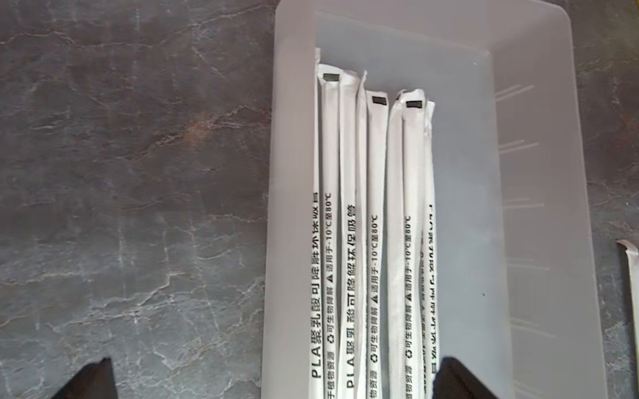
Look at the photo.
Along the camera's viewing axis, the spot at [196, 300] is 199 millimetres out.
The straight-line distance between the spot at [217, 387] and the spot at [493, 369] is 175 millimetres.
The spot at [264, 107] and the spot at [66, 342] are 150 millimetres apart.
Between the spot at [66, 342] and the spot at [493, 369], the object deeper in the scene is the spot at [493, 369].
